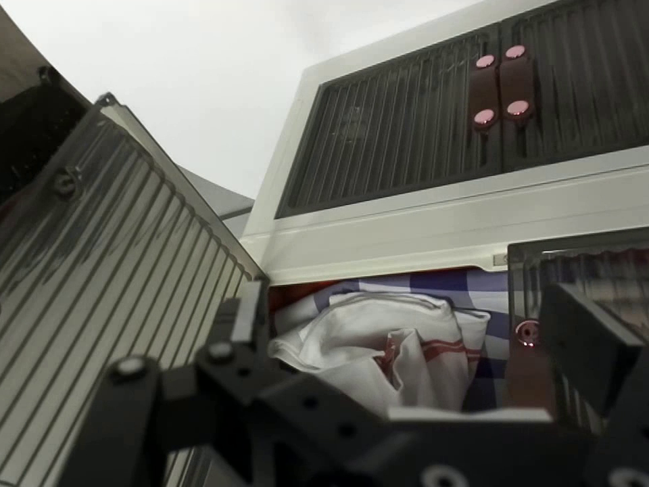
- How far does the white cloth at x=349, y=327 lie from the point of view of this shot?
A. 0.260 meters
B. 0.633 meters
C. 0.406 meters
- C
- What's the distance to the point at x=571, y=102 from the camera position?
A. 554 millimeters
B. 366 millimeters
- B
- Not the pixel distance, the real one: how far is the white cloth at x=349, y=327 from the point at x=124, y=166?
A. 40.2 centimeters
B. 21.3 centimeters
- B
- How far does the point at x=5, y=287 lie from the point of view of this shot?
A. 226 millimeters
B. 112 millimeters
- A
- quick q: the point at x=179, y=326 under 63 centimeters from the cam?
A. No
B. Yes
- B
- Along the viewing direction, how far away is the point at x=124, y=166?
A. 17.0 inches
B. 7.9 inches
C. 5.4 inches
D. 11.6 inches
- D
